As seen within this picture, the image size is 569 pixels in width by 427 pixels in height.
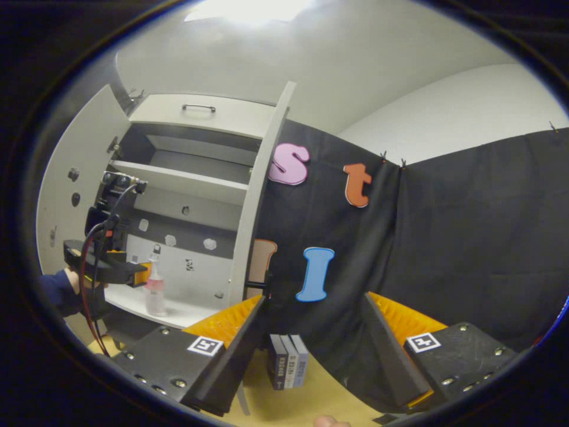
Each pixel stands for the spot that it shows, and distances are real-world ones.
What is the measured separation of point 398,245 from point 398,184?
1.429 feet

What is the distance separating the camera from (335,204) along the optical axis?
87.9cm

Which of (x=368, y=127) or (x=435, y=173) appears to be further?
(x=368, y=127)

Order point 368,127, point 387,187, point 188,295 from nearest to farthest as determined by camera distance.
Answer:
1. point 188,295
2. point 387,187
3. point 368,127

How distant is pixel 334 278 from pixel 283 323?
0.363m

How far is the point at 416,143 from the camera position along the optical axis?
103.6cm

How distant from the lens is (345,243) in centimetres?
88.4

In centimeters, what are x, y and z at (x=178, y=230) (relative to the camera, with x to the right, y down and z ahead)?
(-39.7, 6.9, 62.6)

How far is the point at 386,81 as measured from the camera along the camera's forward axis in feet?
3.656

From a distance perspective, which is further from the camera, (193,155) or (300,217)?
(300,217)

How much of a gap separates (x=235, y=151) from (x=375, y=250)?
2.785 feet

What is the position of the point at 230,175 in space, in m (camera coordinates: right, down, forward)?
(-0.214, -0.166, 0.716)

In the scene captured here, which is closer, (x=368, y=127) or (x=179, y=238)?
(x=179, y=238)

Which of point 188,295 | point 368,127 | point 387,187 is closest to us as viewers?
point 188,295

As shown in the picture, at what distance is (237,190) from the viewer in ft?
1.601

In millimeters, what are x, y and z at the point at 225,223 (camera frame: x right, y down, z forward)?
(-219, 42, 677)

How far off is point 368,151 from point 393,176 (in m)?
0.237

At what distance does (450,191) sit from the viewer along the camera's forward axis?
70.9 centimetres

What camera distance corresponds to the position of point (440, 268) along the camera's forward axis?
2.138 feet

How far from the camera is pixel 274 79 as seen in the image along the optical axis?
4.321ft

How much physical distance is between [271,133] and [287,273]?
70.0 cm

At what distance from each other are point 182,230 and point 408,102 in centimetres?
196.5

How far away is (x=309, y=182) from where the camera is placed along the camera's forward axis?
86.6 centimetres
